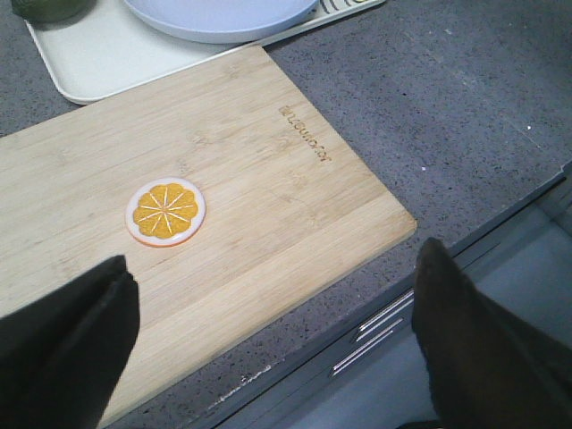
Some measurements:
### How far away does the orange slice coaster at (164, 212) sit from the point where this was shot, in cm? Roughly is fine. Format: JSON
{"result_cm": 32}

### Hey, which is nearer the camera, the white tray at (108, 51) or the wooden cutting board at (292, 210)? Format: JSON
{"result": "wooden cutting board"}

